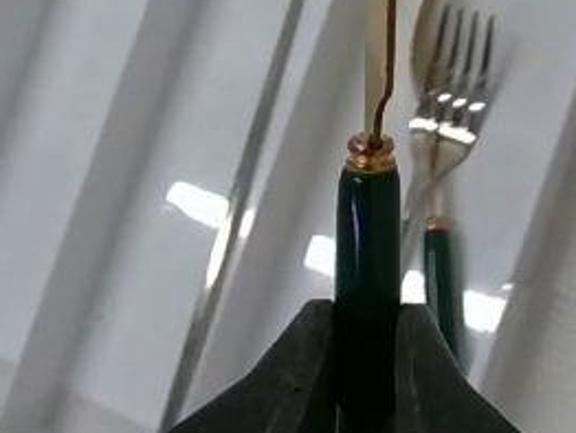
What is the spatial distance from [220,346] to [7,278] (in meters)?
0.12

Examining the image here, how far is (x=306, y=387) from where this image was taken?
0.10 meters

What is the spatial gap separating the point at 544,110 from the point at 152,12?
17.0 centimetres

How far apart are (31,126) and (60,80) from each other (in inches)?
1.01

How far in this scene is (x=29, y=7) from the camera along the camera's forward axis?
41.9 cm

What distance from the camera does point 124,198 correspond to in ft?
1.29

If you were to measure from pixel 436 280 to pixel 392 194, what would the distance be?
190 millimetres

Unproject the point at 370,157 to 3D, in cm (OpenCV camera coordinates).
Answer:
(1.3, -0.9, 13.7)

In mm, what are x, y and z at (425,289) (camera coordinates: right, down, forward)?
(53, 28, 327)

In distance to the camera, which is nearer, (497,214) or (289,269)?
(497,214)

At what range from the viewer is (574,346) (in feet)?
1.02

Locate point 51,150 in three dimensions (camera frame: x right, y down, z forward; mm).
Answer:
(-108, -31, 416)

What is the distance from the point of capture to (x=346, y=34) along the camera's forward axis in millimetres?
350

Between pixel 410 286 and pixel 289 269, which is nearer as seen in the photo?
pixel 410 286

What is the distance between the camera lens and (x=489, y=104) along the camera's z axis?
0.33 meters

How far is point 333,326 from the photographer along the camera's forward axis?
0.437ft

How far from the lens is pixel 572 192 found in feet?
1.04

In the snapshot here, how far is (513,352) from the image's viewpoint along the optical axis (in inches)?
12.56

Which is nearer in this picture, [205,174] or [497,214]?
[497,214]

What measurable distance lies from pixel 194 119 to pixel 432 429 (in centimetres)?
31.0

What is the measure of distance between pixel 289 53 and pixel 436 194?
9.1cm
